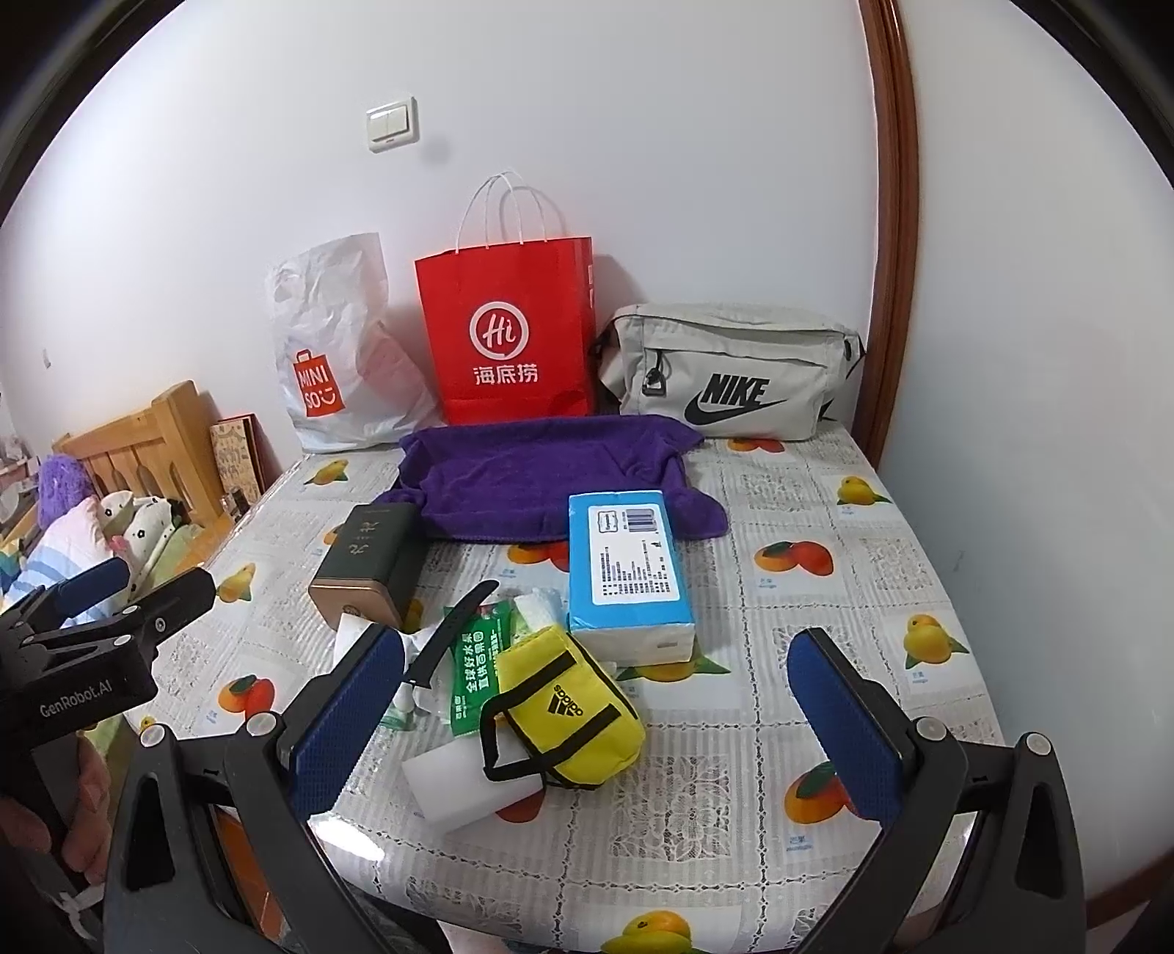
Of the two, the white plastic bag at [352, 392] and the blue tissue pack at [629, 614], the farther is the white plastic bag.
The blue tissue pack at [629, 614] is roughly eighty-five millimetres across.
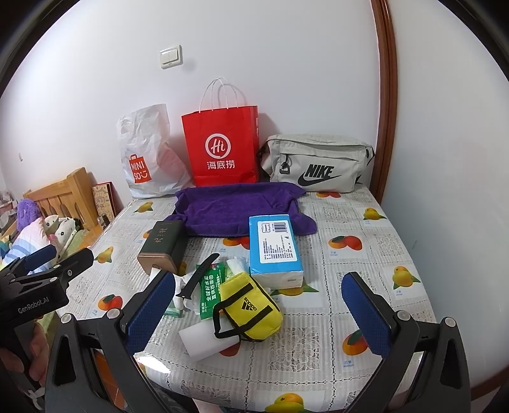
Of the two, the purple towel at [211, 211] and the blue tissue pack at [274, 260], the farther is the purple towel.
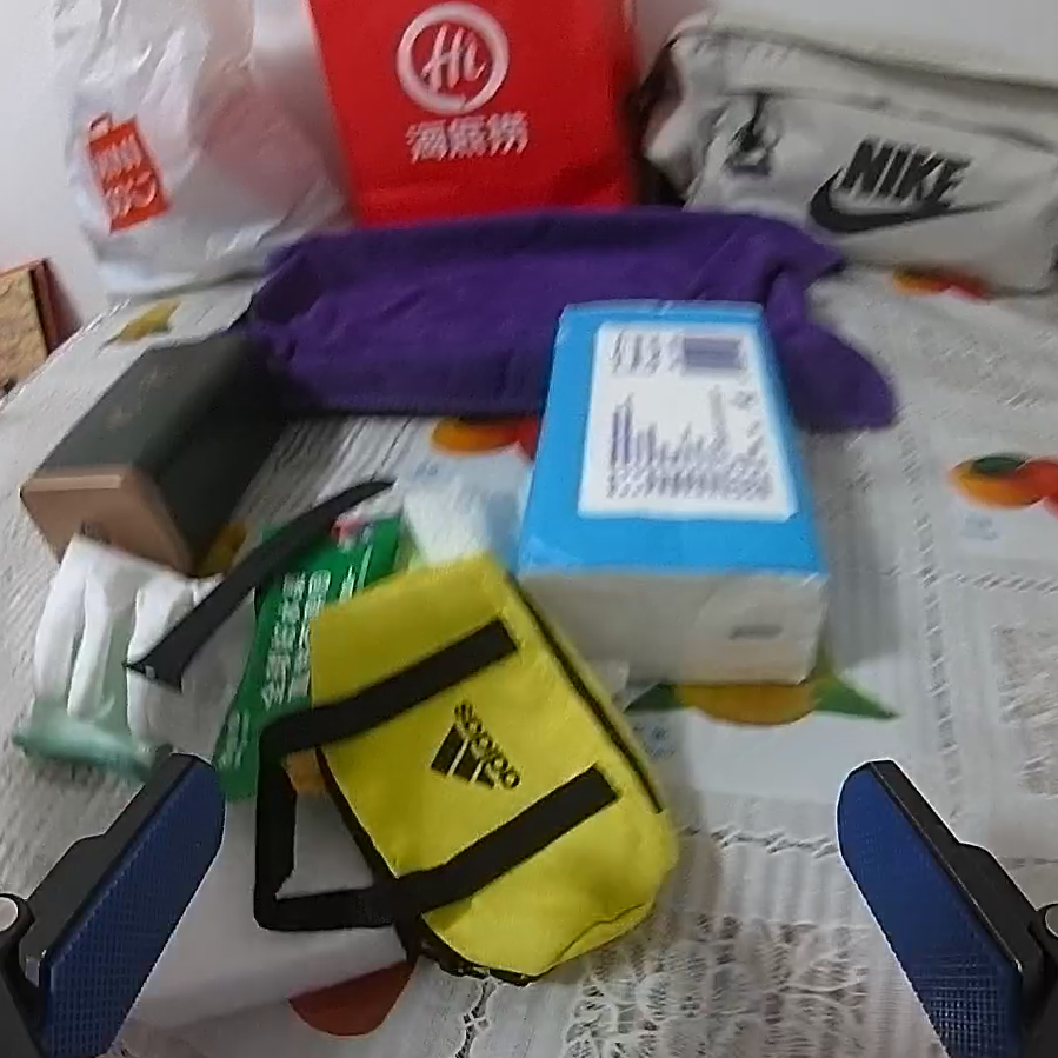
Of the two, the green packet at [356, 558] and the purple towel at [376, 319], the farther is the purple towel.
